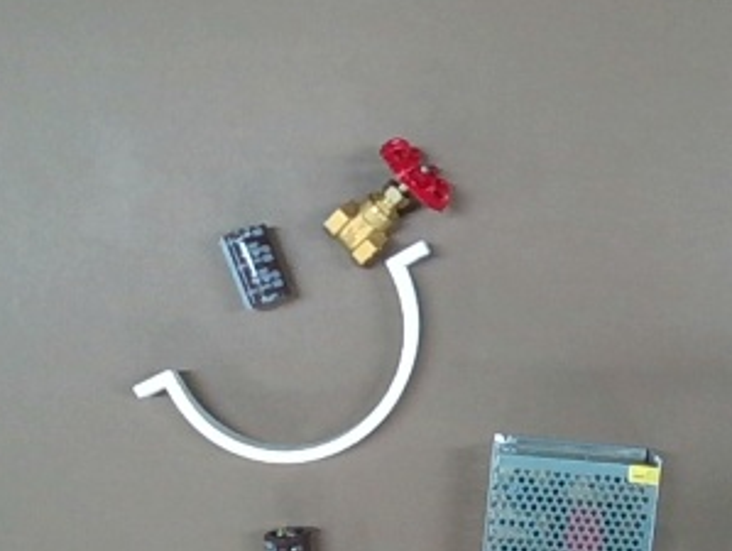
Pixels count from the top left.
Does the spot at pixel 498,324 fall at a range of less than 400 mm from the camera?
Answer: no
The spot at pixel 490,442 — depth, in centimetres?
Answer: Approximately 59.0 cm.
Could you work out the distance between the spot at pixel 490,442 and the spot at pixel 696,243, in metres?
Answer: Estimated: 0.179 m.
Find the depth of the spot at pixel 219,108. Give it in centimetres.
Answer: Somewhere near 61.0 cm.
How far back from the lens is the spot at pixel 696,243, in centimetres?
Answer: About 57.9 cm from the camera.
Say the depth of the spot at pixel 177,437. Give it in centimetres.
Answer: I'd say 61.0 cm.
